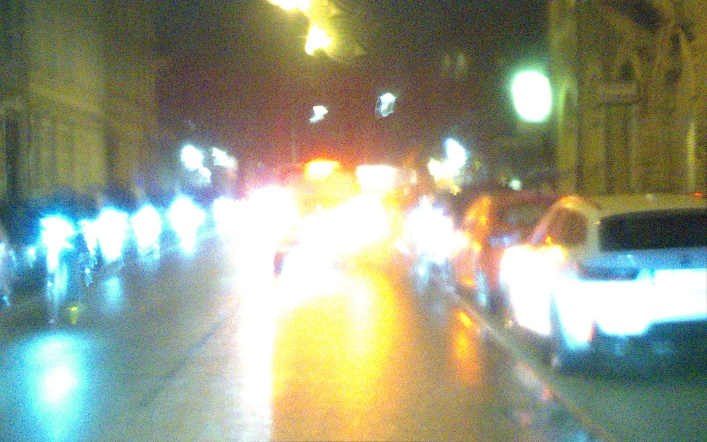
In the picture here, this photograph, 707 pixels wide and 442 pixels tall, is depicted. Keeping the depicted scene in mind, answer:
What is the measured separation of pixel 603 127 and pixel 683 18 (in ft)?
29.3

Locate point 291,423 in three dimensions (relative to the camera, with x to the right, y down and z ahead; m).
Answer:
(-0.40, 1.38, 8.45)

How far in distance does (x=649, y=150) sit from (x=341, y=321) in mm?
12192

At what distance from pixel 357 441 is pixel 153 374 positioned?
352 centimetres

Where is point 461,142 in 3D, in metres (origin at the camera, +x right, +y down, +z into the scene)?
(5.93, -3.93, 67.50)

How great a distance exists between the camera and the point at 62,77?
4151 centimetres

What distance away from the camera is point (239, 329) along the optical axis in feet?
47.1

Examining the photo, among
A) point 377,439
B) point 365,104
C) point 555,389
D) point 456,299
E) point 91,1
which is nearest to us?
point 377,439

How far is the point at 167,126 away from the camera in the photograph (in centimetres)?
6352

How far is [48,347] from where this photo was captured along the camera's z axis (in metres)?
13.1

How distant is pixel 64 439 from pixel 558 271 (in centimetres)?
491

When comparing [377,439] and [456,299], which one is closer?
[377,439]

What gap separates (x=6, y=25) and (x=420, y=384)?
27.2 meters

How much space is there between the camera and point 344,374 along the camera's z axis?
430 inches

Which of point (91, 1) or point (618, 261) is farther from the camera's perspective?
point (91, 1)

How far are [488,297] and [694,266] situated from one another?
5788 millimetres

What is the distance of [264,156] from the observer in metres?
65.3

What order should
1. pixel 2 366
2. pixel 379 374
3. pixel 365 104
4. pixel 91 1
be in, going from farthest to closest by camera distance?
1. pixel 365 104
2. pixel 91 1
3. pixel 2 366
4. pixel 379 374

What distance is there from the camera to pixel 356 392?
392 inches

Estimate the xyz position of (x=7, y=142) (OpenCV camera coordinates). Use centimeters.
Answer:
(-939, -201, 3449)

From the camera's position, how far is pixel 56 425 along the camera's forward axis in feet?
29.0

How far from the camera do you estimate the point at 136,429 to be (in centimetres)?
851

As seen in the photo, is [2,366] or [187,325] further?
[187,325]
